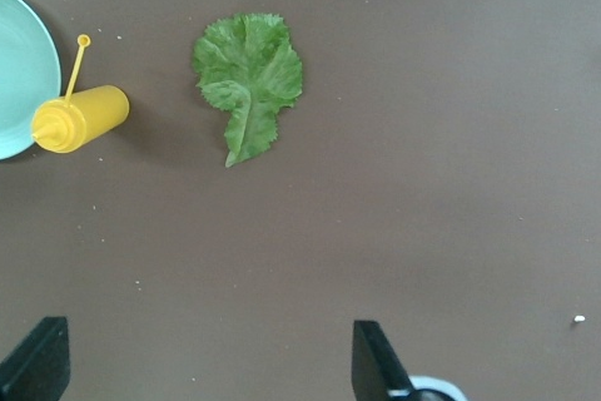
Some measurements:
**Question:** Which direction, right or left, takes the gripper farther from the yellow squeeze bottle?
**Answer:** Right

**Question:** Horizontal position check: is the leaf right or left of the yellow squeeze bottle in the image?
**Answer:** Right

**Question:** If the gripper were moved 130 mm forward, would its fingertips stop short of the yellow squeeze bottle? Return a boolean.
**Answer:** True

